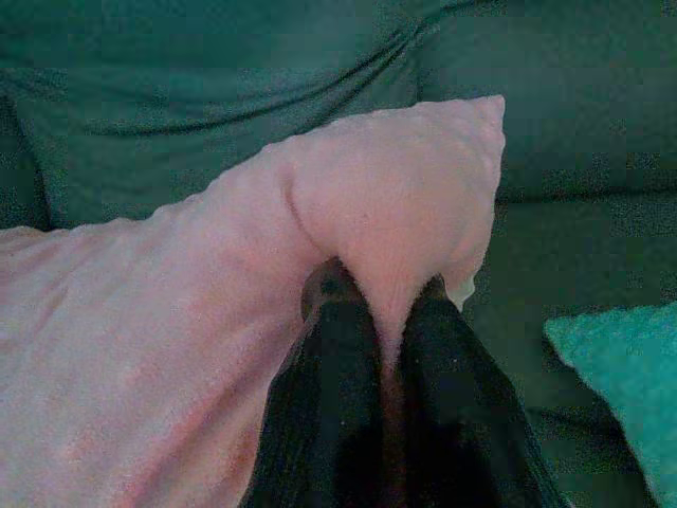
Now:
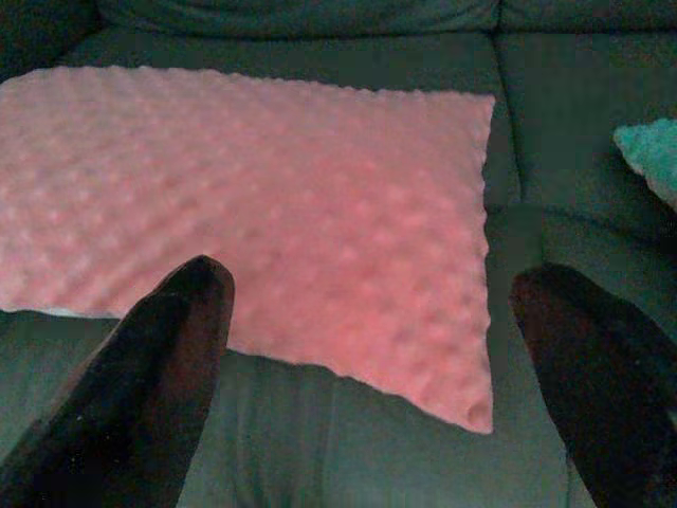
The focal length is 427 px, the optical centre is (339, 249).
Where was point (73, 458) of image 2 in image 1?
on the gripper
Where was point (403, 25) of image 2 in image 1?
hidden
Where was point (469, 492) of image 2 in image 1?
out of view
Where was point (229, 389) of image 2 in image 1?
out of view
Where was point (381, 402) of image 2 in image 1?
out of view
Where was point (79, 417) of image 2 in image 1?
on the gripper
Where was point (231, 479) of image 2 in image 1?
out of view
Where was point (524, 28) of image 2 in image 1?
hidden
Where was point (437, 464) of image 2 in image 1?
out of view
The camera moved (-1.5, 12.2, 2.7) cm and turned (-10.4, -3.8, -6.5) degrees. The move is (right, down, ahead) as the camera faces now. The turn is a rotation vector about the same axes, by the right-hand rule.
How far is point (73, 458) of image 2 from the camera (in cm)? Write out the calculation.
In image 1: it moves with the camera, so can't triangulate
Estimated depth ≈ 4.9 cm
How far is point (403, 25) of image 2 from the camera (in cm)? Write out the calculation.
In image 1: hidden, so can't triangulate
Estimated depth ≈ 48.1 cm
